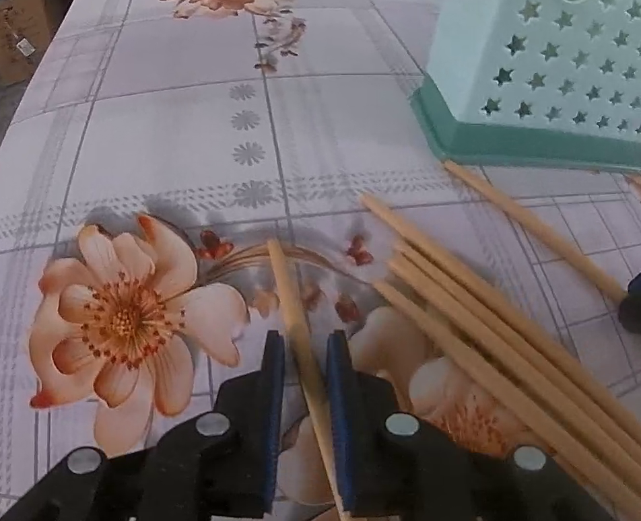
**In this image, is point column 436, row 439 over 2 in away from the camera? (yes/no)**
Yes

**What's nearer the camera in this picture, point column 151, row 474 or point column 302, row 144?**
Point column 151, row 474

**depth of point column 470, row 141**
About 7.0 in

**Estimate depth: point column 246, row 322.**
About 5.4 in

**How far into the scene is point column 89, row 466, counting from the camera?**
About 2.4 in

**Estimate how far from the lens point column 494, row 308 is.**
About 5.7 in

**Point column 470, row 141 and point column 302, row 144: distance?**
About 3.1 in

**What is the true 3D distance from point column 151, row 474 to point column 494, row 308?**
About 5.0 in

